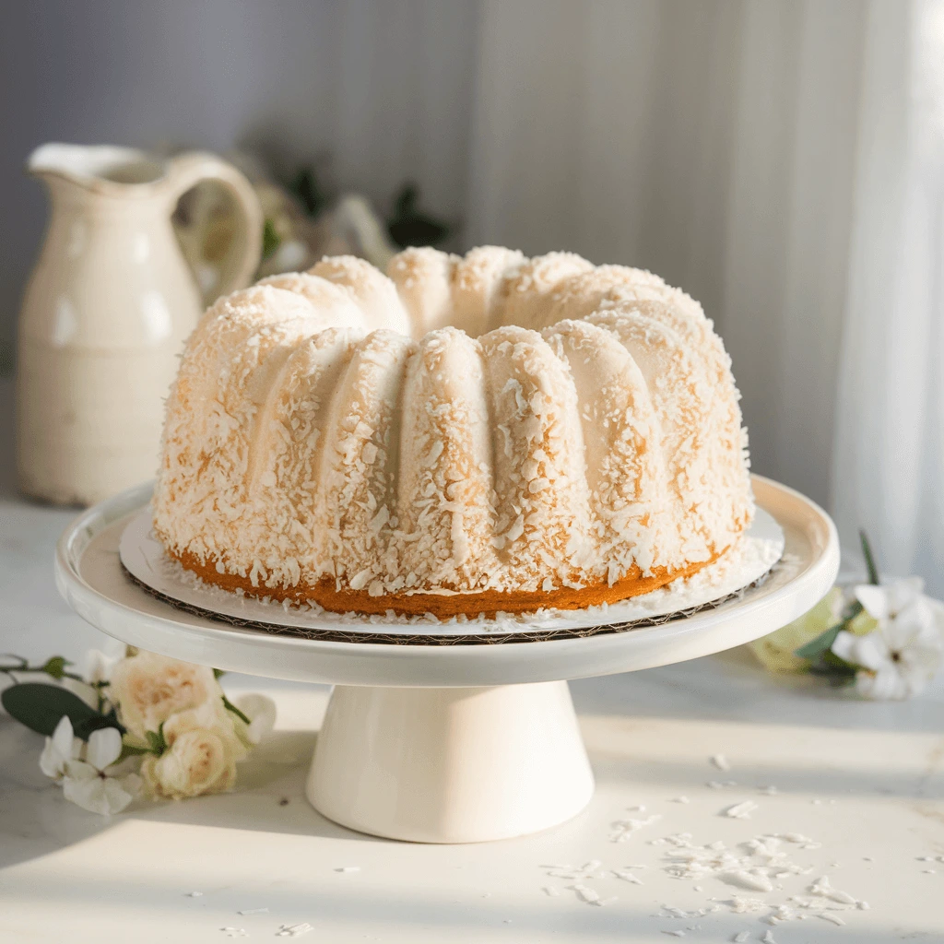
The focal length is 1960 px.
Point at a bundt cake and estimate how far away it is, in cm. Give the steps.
Position in the image: (450, 435)
Edges: (162, 444), (743, 430)
Size in the image = √((743 - 162)² + (444 - 430)²) = 581 px
Actual size ≈ 22.0 cm
Depth = focal length · actual size / size in the image = 1960 · 22.0 / 581 = 74.2 cm
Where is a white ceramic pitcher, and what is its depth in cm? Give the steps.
Position in the image: (111, 314)
Edges: (63, 501), (150, 159)
Size in the image = √((150 - 63)² + (501 - 159)²) = 353 px
Actual size ≈ 22.7 cm
Depth = focal length · actual size / size in the image = 1960 · 22.7 / 353 = 126.0 cm
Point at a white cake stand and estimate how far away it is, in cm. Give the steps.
Position in the image: (441, 697)
Edges: (67, 600), (803, 612)
Size in the image = √((803 - 67)² + (612 - 600)²) = 736 px
Actual size ≈ 30.3 cm
Depth = focal length · actual size / size in the image = 1960 · 30.3 / 736 = 80.7 cm
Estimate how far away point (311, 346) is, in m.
0.747
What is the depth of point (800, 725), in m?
0.942
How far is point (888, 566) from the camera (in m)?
1.124
